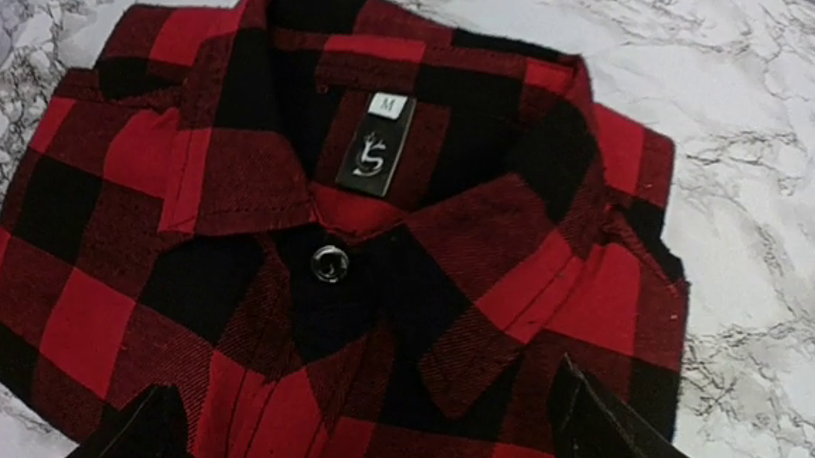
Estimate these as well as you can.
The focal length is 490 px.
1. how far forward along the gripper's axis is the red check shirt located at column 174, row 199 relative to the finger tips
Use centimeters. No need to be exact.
8 centimeters.
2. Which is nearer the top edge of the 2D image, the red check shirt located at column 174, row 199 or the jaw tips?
The red check shirt located at column 174, row 199.
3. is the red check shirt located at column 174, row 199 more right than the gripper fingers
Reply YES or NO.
NO.
